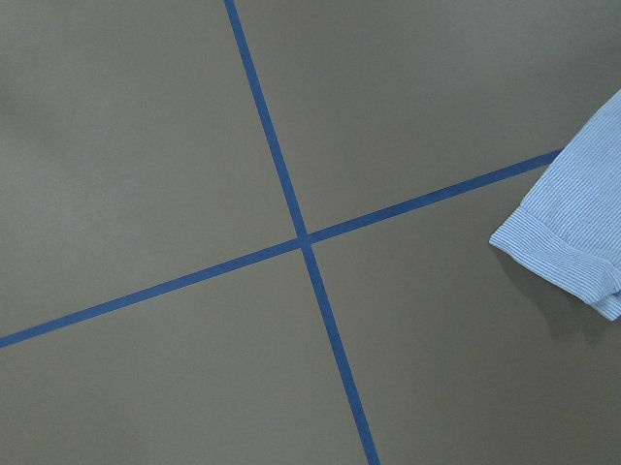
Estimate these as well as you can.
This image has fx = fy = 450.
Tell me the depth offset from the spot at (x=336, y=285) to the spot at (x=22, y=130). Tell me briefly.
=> About 7.3 cm.
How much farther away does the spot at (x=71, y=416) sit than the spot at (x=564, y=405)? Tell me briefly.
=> It's 5.6 cm farther away.
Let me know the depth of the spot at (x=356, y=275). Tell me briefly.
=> 41.0 cm or so.
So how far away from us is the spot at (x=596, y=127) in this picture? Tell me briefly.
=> 40.0 cm.
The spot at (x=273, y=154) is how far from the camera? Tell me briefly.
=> Depth: 44.0 cm.
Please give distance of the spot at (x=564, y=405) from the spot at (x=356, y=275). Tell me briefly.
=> It's about 20.0 cm.
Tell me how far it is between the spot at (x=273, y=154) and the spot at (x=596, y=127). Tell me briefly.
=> ~29.4 cm
